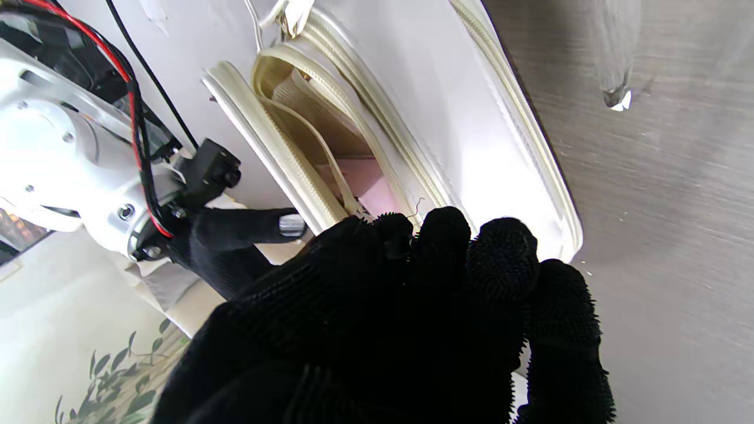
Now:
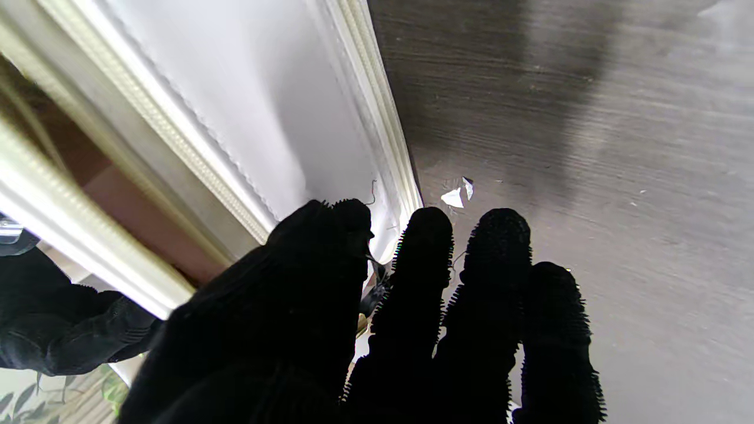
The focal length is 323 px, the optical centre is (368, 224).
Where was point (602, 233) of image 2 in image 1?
[602, 232]
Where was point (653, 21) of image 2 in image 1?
[620, 131]
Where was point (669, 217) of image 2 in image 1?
[638, 223]
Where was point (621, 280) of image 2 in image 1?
[615, 263]
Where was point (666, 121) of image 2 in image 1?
[630, 173]
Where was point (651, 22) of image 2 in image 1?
[619, 131]
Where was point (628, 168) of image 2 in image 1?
[614, 195]
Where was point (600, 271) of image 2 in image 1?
[602, 257]
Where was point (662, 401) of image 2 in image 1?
[652, 360]
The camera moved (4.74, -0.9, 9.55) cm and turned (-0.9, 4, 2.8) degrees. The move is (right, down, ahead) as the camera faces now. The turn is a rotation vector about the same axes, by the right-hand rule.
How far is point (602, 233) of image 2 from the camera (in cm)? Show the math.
Match in image 1: (602, 232)
Lens distortion: small
Without the rotation = (602, 232) rotated by (0.9, -4, -2.8) degrees = (569, 216)
Disparity in x = 569 - 602 = -33 px
Pixels from centre = 569 - 368 = 201 px
Depth = (focal length · move right - pixels from centre · move ahead) / disparity = (323 · 4.74 - 201 · 9.55) / (-33) = (1531.02 - 1919.55) / (-33) = -388.53 / (-33) = 11.8 cm
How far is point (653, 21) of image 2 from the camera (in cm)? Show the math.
Match in image 1: (620, 131)
Lens distortion: small
Without the rotation = (620, 131) rotated by (0.9, -4, -2.8) degrees = (582, 119)
Disparity in y = 119 - 21 = 98 px
Pixels from centre = 119 - 224 = -105 px
Depth = (focal length · move down - pixels from centre · move ahead) / disparity = (323 · (-0.9) - (-105) · 9.55) / 98 = (-290.7 - (-1002.75)) / 98 = 712.05 / 98 = 7.3 cm
